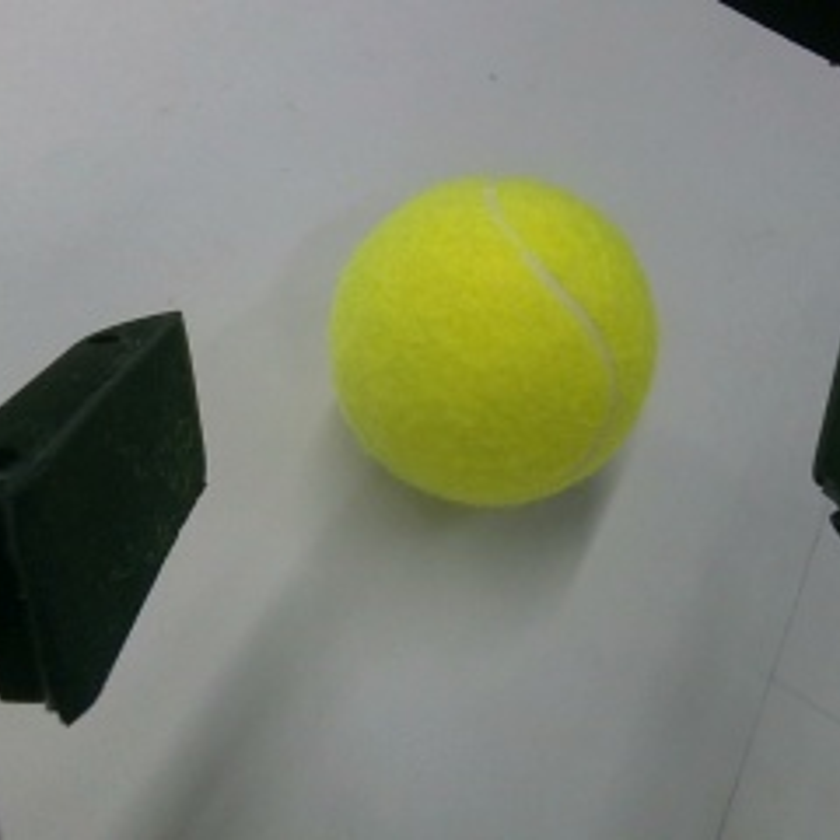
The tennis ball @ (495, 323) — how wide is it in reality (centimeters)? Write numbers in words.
six centimetres
